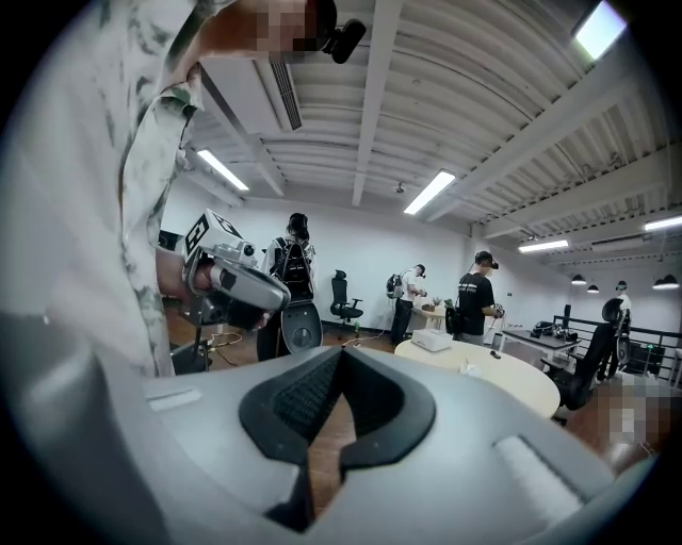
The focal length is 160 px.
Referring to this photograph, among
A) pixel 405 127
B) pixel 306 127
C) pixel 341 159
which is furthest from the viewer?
pixel 341 159

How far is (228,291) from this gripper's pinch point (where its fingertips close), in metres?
0.117

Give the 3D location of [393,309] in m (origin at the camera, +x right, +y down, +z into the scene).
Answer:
(1.070, 0.873, 3.334)

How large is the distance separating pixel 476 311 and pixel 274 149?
3509mm

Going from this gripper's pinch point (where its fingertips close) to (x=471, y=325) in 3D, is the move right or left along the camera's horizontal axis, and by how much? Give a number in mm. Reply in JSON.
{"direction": "right", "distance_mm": 1215}

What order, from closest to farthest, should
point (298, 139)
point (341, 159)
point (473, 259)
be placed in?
point (298, 139) → point (341, 159) → point (473, 259)

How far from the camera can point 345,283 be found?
333.7 centimetres

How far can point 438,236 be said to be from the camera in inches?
133.06

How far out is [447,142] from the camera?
4.905 ft

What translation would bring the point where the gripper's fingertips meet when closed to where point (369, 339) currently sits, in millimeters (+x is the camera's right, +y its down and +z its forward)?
(484, 1281, 2784)

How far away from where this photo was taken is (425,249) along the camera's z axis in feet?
11.078

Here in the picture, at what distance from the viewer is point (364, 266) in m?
3.389

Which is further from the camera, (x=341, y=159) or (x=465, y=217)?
(x=465, y=217)

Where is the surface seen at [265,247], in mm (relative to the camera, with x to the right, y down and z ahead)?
(-1773, -485, 3427)

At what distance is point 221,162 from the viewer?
5.616ft

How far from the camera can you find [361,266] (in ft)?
11.123

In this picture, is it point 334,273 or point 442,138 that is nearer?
point 442,138

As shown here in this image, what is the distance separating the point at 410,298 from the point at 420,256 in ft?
3.995

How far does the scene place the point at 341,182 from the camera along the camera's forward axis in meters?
3.060

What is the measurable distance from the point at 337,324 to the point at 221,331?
219.5 centimetres

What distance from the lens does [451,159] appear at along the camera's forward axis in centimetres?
175.8

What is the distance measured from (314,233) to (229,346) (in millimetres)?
2607

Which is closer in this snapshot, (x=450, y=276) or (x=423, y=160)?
(x=423, y=160)

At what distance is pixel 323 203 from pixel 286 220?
0.925 m

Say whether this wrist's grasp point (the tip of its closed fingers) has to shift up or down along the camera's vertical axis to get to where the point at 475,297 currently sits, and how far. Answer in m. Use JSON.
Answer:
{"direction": "down", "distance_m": 0.212}

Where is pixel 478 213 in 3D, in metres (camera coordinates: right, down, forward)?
(3.015, -1.241, 2.875)

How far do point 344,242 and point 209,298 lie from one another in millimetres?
3312
